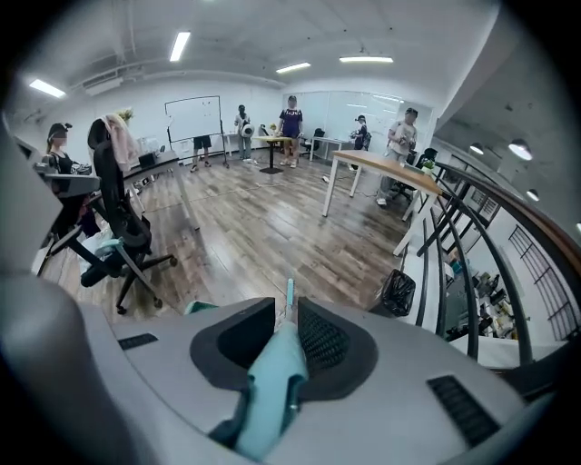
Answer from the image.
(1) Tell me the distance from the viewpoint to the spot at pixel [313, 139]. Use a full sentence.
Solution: Relative to the camera, the spot at pixel [313, 139] sits at a depth of 3.66 m.
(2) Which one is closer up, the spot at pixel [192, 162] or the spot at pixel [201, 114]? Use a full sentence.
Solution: Of the two, the spot at pixel [192, 162] and the spot at pixel [201, 114], the one nearest the camera is the spot at pixel [201, 114].
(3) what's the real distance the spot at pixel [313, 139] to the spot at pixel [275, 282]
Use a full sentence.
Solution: Between the spot at pixel [313, 139] and the spot at pixel [275, 282], the distance is 4.22 m.
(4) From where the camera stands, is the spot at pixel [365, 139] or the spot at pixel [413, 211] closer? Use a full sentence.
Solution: Of the spot at pixel [365, 139] and the spot at pixel [413, 211], nearest the camera position is the spot at pixel [413, 211].
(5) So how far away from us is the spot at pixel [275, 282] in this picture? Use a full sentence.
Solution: The spot at pixel [275, 282] lies at roughly 0.96 m from the camera.
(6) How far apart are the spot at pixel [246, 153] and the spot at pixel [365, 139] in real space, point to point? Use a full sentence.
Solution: Taking depth into account, the spot at pixel [246, 153] and the spot at pixel [365, 139] are 3.43 m apart.
